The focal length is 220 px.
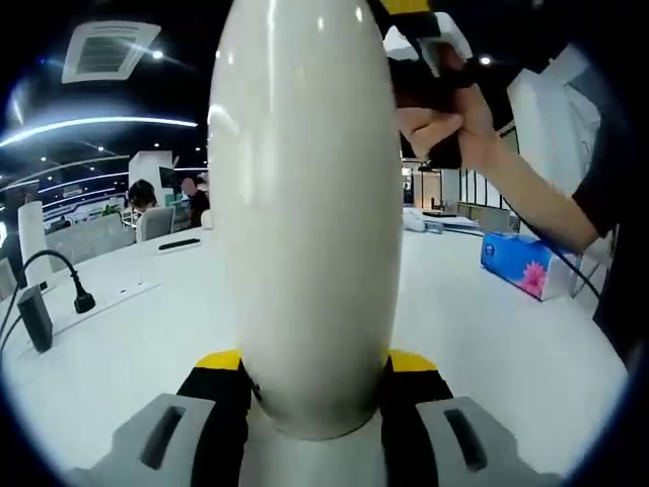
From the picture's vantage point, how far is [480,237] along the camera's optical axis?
44.3 cm

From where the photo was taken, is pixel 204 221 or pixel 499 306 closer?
pixel 499 306

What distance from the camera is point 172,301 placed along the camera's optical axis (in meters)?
0.197

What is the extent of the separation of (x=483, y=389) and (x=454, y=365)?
0.027 meters

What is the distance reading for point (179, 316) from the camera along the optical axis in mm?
169

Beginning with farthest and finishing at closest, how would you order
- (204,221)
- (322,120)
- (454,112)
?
1. (204,221)
2. (454,112)
3. (322,120)

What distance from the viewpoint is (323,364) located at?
5.9cm

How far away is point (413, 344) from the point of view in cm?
12.8

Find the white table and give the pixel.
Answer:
(487, 345)

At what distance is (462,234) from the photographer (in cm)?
48.3

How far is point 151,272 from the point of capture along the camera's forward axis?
299 millimetres

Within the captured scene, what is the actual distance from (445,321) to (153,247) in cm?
75.9

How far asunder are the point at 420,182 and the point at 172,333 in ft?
17.485

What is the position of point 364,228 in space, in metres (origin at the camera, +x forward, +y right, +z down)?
(0.053, 0.010, -0.005)

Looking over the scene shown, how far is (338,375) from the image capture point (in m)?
0.061

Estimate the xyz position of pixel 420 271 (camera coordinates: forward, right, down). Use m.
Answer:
(0.264, 0.127, 0.028)

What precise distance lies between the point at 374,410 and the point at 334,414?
0.025 metres

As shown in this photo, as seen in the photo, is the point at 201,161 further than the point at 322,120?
Yes
